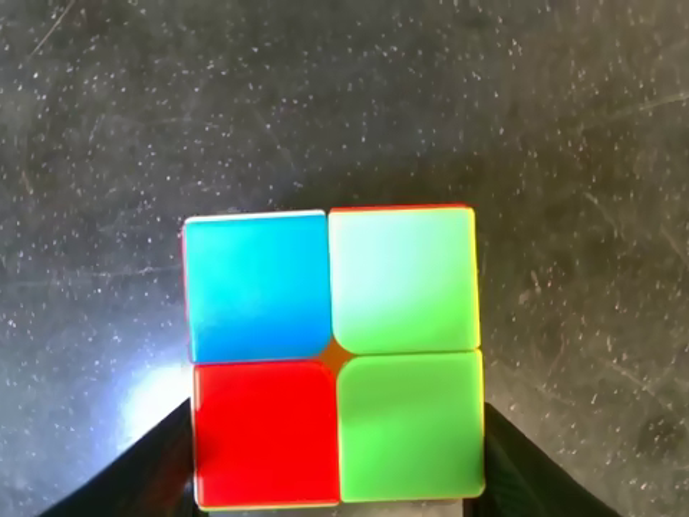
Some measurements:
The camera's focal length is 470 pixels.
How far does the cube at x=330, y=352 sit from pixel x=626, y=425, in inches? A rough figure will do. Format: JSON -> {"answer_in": 4}
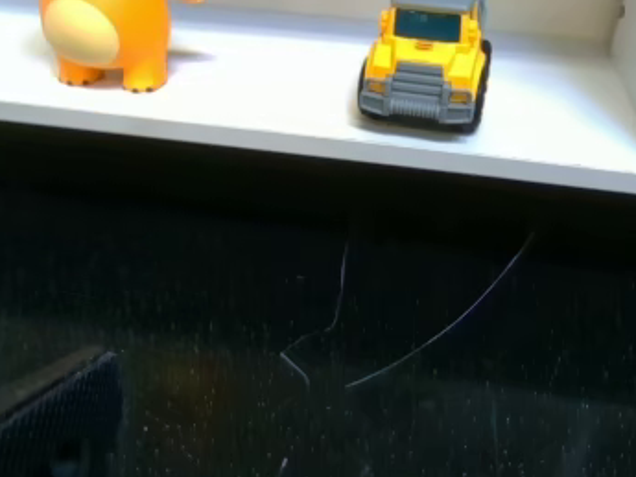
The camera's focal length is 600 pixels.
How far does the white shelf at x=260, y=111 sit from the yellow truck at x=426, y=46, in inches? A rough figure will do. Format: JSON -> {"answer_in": 4}
